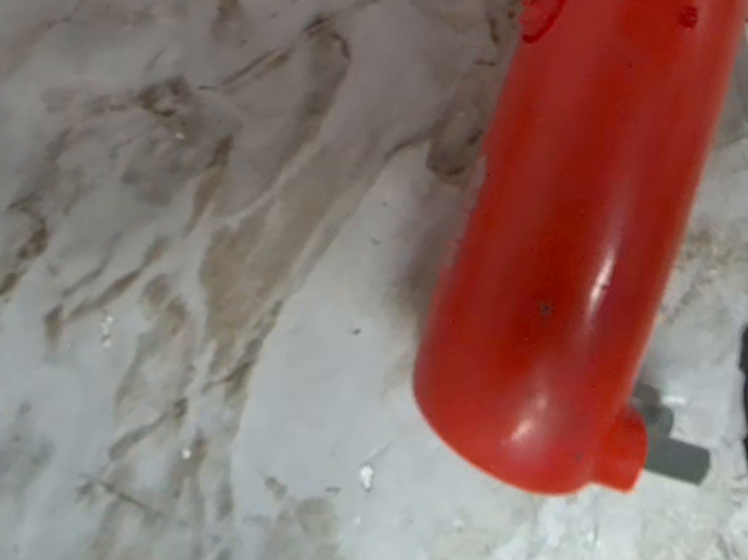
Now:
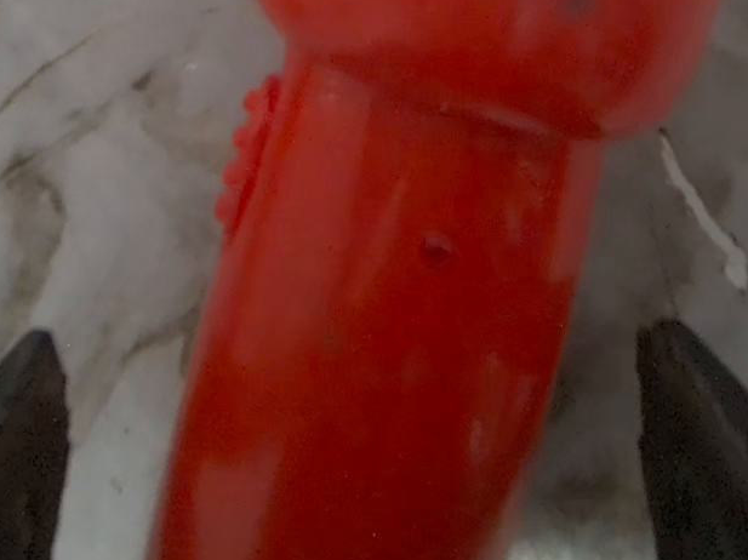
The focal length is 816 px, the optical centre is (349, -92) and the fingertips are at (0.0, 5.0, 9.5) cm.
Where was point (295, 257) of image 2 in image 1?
[590, 26]
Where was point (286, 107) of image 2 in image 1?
out of view
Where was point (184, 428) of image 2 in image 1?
[505, 140]
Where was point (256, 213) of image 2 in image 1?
[565, 11]
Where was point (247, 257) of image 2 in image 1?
[559, 35]
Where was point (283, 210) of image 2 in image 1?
[578, 4]
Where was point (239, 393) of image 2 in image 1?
[557, 106]
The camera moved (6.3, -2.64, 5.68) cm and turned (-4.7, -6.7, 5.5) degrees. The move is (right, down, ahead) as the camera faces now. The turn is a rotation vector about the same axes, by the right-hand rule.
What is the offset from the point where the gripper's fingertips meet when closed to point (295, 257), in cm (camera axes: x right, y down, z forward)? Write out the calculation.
Same point in image 1: (590, 26)
Lens distortion: small
Corrected for the turn = (590, 26) rotated by (4.7, 6.7, -5.5) degrees = (703, -67)
Parallax in x = 703 - 295 = 408 px
Pixels from centre = 703 - 349 = 354 px
Depth = (focal length * move right - pixels from centre * move ahead) / parallax = (816 * 6.3 - 354 * 5.68) / 408 = (5140.8 - 2010.72) / 408 = 3130.08 / 408 = 7.7 cm
Right of the camera ~ -0.5 cm
Down from the camera ~ 3.1 cm
Offset = (right, down, depth) - fingertips = (-0.5, 3.1, 7.7) - (0.0, 5.0, 9.5) = (-0.5, -1.9, -1.8) cm
Would closing now pinch that exact spot? no
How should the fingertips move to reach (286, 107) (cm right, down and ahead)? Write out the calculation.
Same point in image 1: out of view, so can't triangulate
Estimated depth ~ 7.8 cm
Right of the camera = (x - centre x) * depth / focal length = (286 - 349) * 7.8 / 816 = -0.6 cm
Down from the camera = (y - centre y) * depth / focal length = (107 - (-92)) * 7.8 / 816 = 1.9 cm
Offset = (right, down, depth) - fingertips = (-0.6, 1.9, 7.8) - (0.0, 5.0, 9.5) = (-0.6, -3.1, -1.7) cm
Would closing now pinch that exact spot? no
